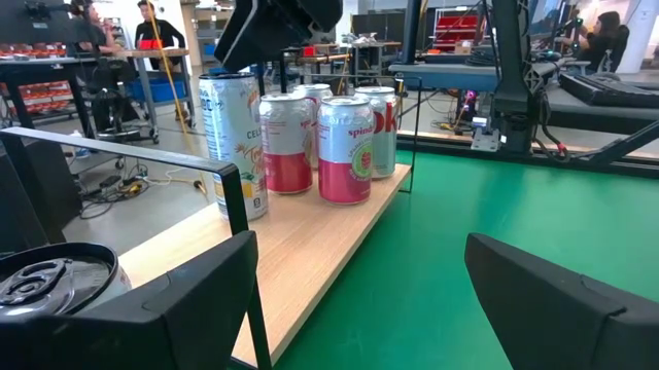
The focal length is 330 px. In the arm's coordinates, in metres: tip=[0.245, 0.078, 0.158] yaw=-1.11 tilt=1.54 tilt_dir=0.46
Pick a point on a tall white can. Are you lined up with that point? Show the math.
Tall white can: pixel (232, 134)
Where the gripper would land, going straight down: below the image
Offset right in the image ≈ -0.108 m
Offset up in the image ≈ 0.224 m
Image right, in the arm's axes = (cos(yaw), sin(yaw)) = (cos(-1.11), sin(-1.11)) = (0.445, -0.896)
Image up, in the arm's axes = (-sin(yaw), cos(yaw)) = (0.896, 0.445)
Move = offset right × image right + offset up × image up = -0.108 × (0.445, -0.896) + 0.224 × (0.896, 0.445) = (0.153, 0.196) m
New position = tip + move = (0.245, 0.078) + (0.153, 0.196) = (0.398, 0.274) m
Distance to move = √(0.153² + 0.196²) = 0.249 m
Lined up (within 0.02 m)? 0.249 ≥ 0.02, so no
